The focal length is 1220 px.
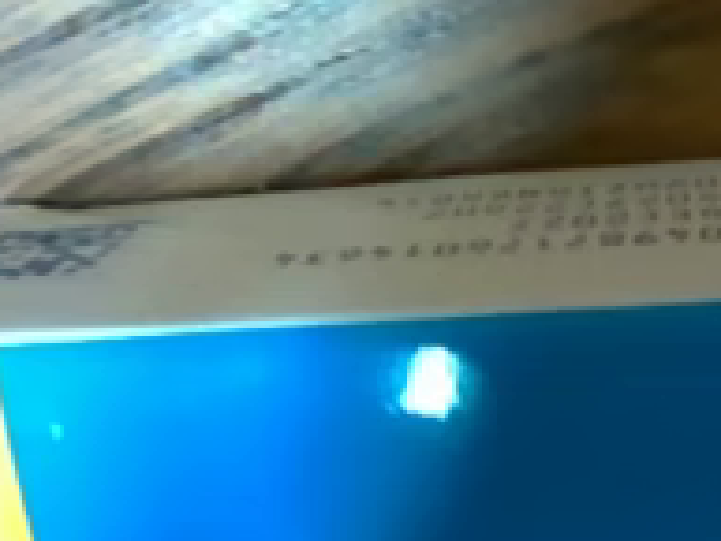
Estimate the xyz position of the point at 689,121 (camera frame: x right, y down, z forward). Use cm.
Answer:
(2.1, -1.0, 7.6)

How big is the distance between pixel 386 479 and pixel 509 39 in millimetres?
31

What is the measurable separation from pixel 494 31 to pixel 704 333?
30mm

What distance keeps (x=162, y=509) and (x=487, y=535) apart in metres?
0.02

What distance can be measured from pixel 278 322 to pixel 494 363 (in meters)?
0.01

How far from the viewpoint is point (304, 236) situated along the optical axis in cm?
7.0

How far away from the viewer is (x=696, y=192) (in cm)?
6.8

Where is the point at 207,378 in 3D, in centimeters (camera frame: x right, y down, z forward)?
(-0.7, 0.5, 5.9)

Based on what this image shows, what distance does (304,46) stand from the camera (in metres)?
0.08

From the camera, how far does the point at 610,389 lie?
0.05 m

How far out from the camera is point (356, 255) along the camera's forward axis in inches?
2.57

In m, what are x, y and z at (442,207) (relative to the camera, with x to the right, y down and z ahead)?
(0.005, -0.004, 0.072)

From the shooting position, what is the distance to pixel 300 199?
78 mm

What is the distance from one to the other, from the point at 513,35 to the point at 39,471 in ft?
0.12

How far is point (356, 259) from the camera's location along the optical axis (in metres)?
0.06

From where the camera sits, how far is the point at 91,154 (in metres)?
0.08

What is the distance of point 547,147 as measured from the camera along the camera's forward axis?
78mm
